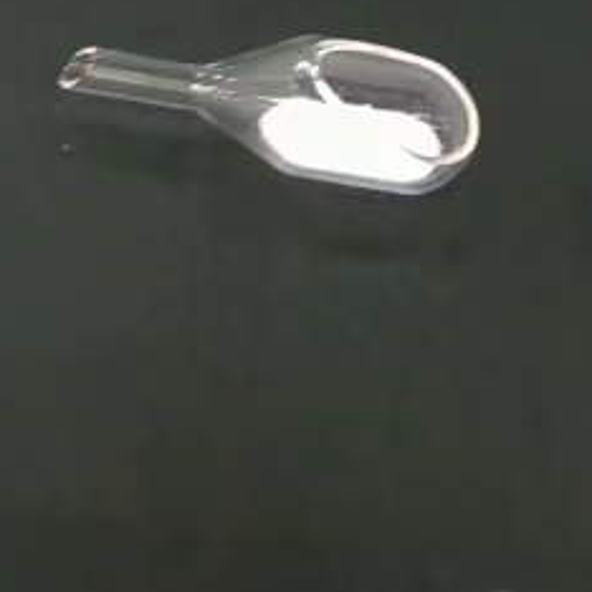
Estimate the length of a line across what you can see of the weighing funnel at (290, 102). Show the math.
Actual span ≈ 10.9 cm
Endpoints: (69, 62), (477, 137)
Span in pixels = √((477 - 69)² + (137 - 62)²) = 415 px
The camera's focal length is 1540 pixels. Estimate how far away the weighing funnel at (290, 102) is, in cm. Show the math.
Depth = focal length · actual span / span in pixels = 1540 · 10.9 / 415 = 40.4 cm
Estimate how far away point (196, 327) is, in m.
0.371
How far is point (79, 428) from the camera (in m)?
0.355
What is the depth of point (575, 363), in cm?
37.6
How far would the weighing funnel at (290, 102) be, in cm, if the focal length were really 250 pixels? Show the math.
Depth = focal length · actual span / span in pixels = 250 · 10.9 / 415 = 6.6 cm
